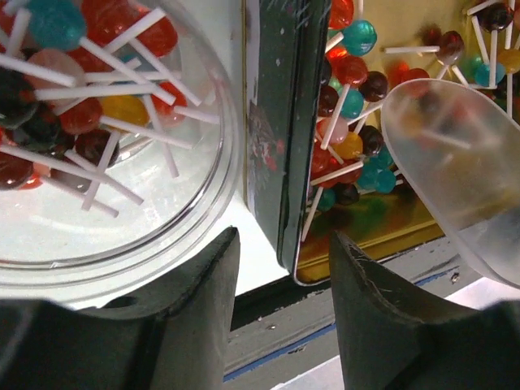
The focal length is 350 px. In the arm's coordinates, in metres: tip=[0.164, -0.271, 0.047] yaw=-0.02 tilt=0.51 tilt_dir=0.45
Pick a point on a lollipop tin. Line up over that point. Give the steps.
Lollipop tin: at (282, 97)
Spot straight below the gripper: (282, 237)
Error right in the image ≈ 0.001 m
Error up in the image ≈ 0.062 m
Image right, in the arm's axes = (cos(yaw), sin(yaw)) = (cos(-0.02), sin(-0.02)) = (1.000, -0.020)
Image up, in the arm's axes = (-sin(yaw), cos(yaw)) = (0.020, 1.000)
Move = error right × image right + error up × image up = 0.001 × (1.000, -0.020) + 0.062 × (0.020, 1.000) = (0.002, 0.062) m
New position = tip + move = (0.164, -0.271) + (0.002, 0.062) = (0.166, -0.209) m
Length of the move = √(0.002² + 0.062²) = 0.062 m
Lined up before moving (within 0.02 m)? 0.062 ≥ 0.02, so no
